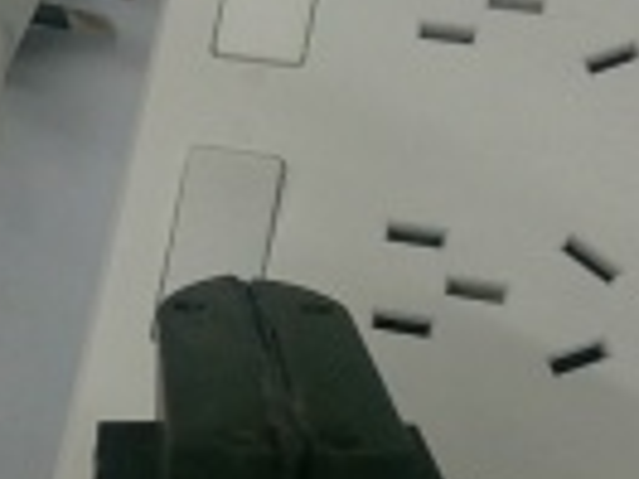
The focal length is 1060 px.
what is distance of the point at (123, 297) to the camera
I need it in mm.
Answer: 144 mm.
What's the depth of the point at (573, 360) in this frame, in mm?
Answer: 144 mm.
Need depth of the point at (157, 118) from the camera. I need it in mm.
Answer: 153 mm.
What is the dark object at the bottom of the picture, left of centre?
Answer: The robot's gripper
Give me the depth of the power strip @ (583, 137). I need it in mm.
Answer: 153 mm.
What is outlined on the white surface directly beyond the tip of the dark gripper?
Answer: A rounded rectangle
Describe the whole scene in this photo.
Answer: A dark gripper reaches in from the bottom over a large white panel that looks like a power strip. The panel has groups of dark slots on the right and thin rectangular outlines on the left. A blurry bluish-grey surface is visible along the left side.
